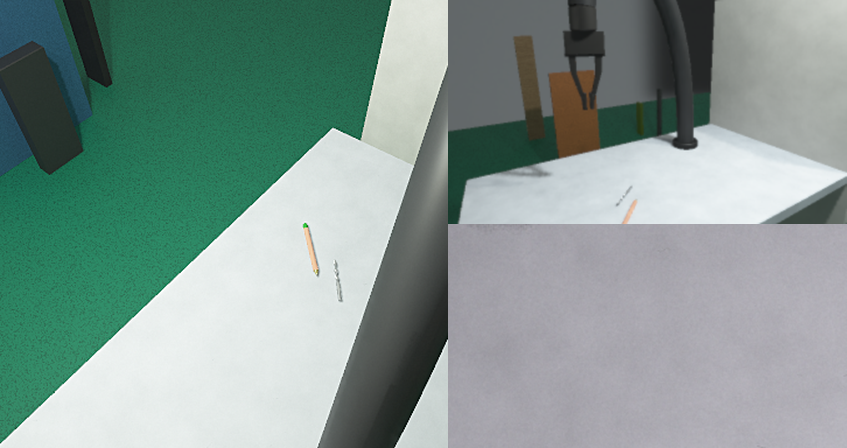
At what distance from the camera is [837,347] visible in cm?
32.9

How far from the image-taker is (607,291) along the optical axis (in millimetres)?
341

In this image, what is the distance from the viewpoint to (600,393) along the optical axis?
349 millimetres

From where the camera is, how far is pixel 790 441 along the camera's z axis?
0.339m

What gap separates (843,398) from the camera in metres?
0.332

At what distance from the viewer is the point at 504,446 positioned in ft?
1.181

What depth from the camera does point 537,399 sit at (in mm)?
354
